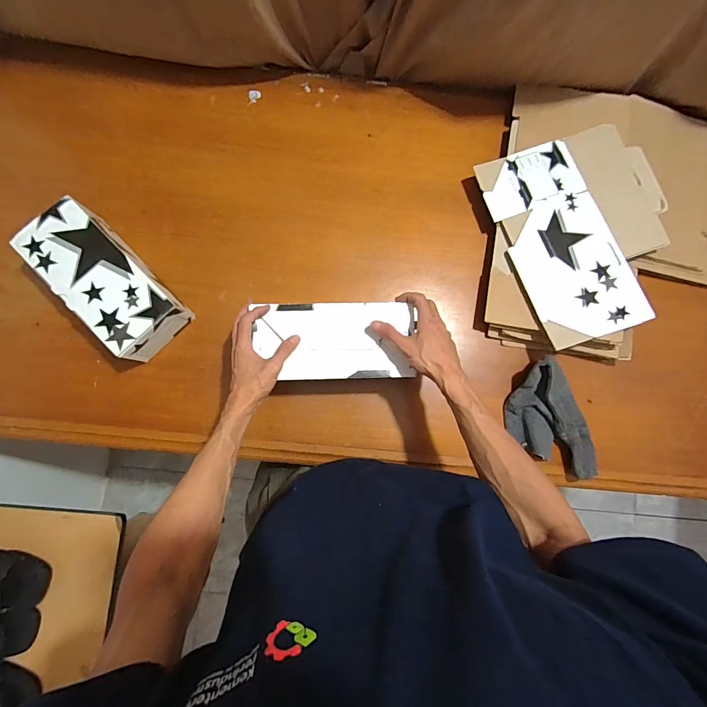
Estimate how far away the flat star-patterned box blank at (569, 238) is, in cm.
66.4
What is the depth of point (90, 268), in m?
0.58
